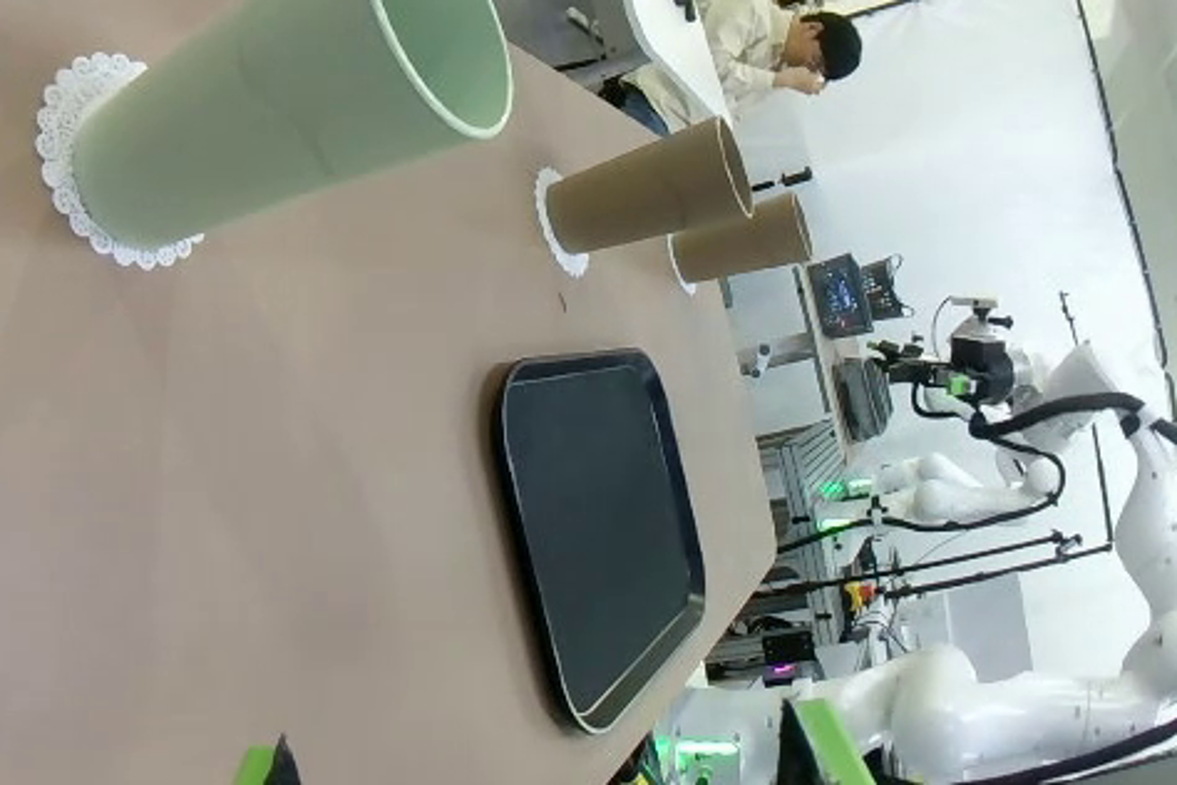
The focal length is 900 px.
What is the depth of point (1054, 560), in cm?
289.4
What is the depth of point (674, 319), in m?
1.017
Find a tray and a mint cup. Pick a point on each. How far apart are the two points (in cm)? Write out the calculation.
Tray: pixel (604, 527), depth ≈ 69.7 cm
Mint cup: pixel (304, 80), depth ≈ 25.2 cm
Offset in the image plane ≈ 22.4 cm
Depth offset = 69.7 - 25.2 = 44.5 cm
Total distance = √(offset in the image plane² + depth offset²) = √(22.4² + 44.5²) = 49.8 cm
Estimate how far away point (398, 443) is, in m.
0.477
